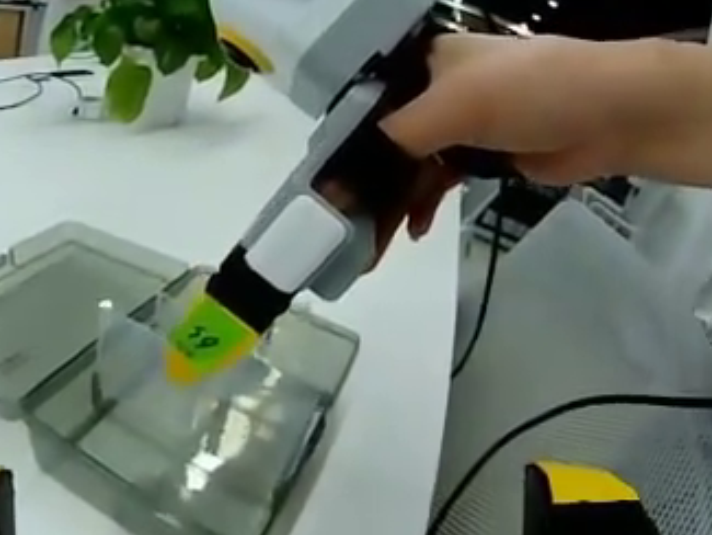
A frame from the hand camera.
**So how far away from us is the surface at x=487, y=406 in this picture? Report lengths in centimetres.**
Somewhere near 30.8 centimetres.

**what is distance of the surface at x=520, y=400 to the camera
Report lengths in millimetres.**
I'd estimate 288 millimetres.

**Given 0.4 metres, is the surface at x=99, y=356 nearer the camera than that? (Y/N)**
Y

